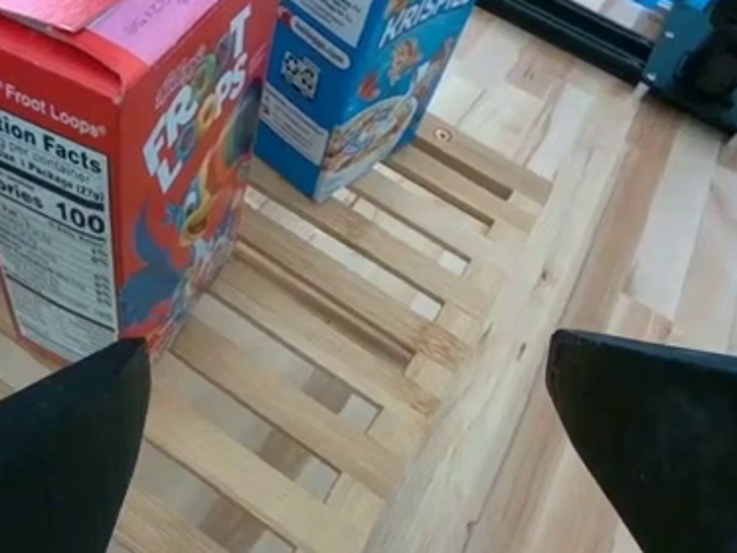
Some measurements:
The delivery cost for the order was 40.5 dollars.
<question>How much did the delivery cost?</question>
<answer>40.5 dollars</answer>
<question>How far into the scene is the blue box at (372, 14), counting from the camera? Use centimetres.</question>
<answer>19.0 cm</answer>
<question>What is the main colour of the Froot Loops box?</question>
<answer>Red</answer>
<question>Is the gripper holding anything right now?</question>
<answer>No, nothing</answer>
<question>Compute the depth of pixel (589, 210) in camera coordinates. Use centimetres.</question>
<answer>58.7 cm</answer>
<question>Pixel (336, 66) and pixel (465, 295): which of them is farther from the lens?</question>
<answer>pixel (465, 295)</answer>
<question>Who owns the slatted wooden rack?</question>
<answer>I can't tell from the photo who owns it.</answer>
